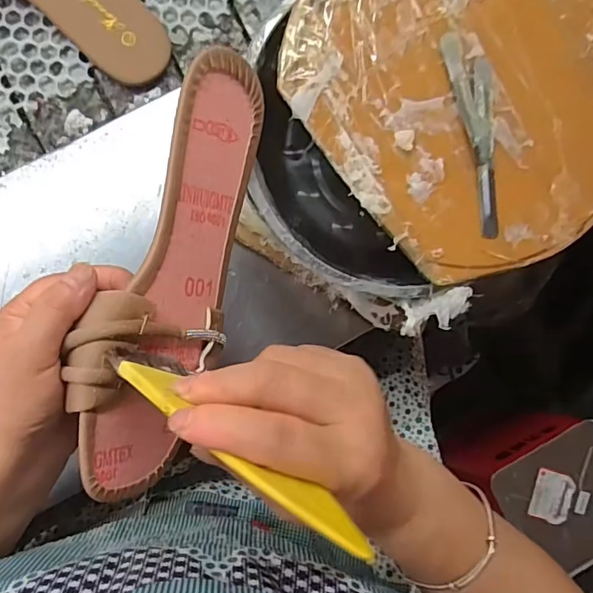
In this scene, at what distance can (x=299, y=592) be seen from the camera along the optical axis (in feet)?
0.798

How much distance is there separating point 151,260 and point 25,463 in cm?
13.3

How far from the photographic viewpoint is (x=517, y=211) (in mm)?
384

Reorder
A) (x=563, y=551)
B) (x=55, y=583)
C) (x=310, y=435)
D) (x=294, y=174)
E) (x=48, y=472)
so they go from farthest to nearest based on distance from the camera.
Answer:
(x=563, y=551) → (x=294, y=174) → (x=48, y=472) → (x=55, y=583) → (x=310, y=435)

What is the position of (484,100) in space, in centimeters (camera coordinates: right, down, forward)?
(12.2, -12.8, 38.5)

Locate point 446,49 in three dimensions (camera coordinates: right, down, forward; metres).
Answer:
(0.096, -0.161, 0.384)

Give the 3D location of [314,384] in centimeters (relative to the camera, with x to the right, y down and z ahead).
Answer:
(0.6, 3.8, 20.9)

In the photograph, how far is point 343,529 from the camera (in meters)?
0.172

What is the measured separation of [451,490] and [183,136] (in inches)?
9.47

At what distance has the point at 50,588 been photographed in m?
0.211

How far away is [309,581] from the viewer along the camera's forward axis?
0.821 feet

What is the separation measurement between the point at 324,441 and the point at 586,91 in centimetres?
34.3

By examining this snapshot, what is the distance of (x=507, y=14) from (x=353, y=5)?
0.356 ft

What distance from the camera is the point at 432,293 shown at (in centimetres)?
36.8

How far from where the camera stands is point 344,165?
361 mm

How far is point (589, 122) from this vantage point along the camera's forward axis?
0.402m

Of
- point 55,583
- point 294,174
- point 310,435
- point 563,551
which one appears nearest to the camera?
point 310,435

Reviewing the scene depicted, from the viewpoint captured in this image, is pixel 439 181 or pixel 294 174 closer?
pixel 439 181

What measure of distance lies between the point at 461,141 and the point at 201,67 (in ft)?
0.615

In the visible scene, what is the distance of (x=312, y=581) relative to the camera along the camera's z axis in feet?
0.823

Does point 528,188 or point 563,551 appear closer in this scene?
point 528,188

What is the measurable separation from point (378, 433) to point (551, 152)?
27.4cm

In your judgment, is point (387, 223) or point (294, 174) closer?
point (387, 223)
